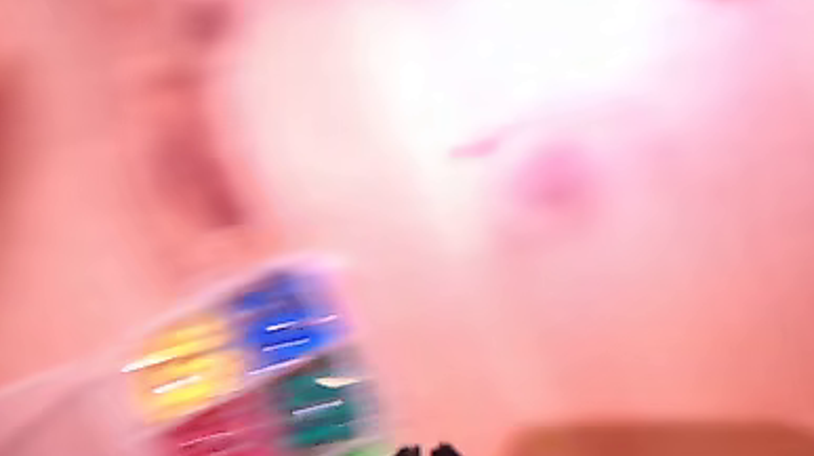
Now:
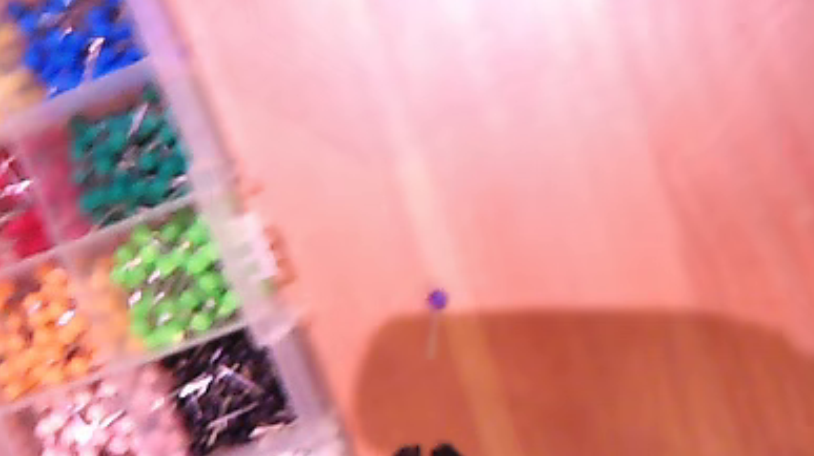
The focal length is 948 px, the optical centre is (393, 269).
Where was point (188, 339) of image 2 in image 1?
out of view
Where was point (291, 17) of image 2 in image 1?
[426, 296]
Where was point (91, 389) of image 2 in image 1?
out of view
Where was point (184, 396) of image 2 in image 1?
out of view
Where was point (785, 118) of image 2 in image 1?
[807, 347]
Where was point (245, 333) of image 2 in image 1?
out of view
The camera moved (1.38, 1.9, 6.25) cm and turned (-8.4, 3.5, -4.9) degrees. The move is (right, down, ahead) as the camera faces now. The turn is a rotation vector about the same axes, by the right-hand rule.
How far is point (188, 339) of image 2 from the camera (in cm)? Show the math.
In image 1: out of view, so can't triangulate
Depth ≈ 18.2 cm
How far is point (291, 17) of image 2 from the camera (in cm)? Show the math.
In image 1: (426, 296)
Lens distortion: small
Corrected for the turn = (426, 296) rotated by (8.4, -3.5, 4.9) degrees = (372, 157)
Parallax in y = 157 - 17 = 140 px
Pixels from centre = 157 - 269 = -112 px
Depth = (focal length · move down - pixels from centre · move ahead) / parallax = (948 · 1.9 - (-112) · 6.25) / 140 = (1801.2 - (-700)) / 140 = 2501.2 / 140 = 17.9 cm
